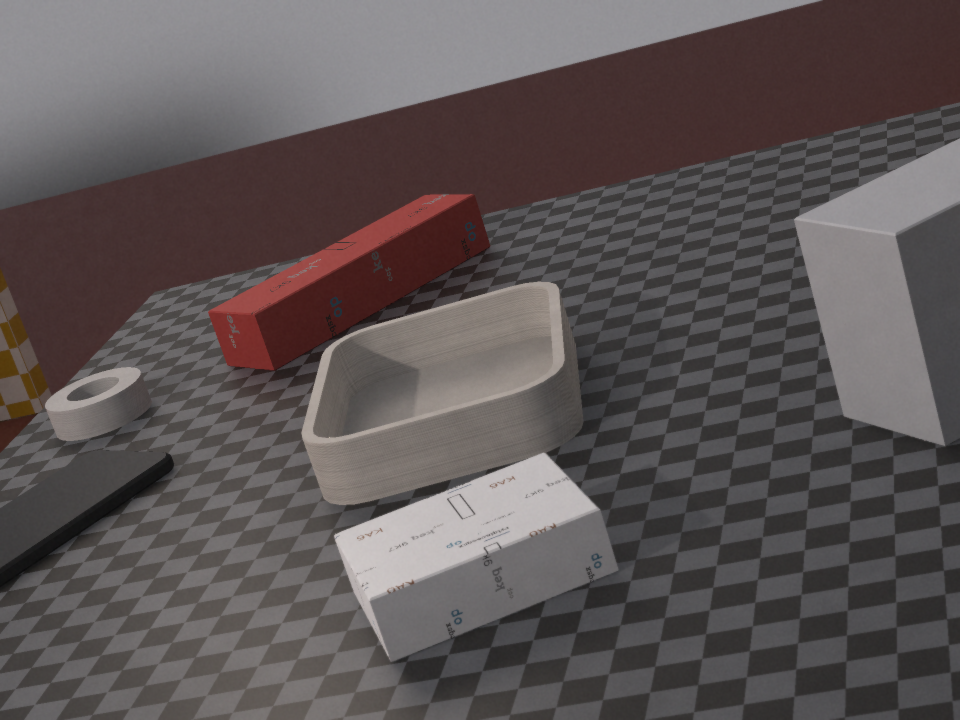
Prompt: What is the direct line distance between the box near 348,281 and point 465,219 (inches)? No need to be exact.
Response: 4 inches

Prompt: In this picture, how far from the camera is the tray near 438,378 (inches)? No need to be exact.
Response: 40 inches

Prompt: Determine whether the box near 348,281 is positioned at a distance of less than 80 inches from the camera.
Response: Yes

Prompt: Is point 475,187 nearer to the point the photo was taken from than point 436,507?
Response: No

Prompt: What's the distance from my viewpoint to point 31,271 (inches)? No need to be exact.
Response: 206 inches

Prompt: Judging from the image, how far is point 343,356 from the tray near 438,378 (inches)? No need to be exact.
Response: 2 inches

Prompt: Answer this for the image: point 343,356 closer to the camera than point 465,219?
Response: Yes

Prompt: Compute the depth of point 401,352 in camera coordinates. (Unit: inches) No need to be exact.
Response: 41 inches

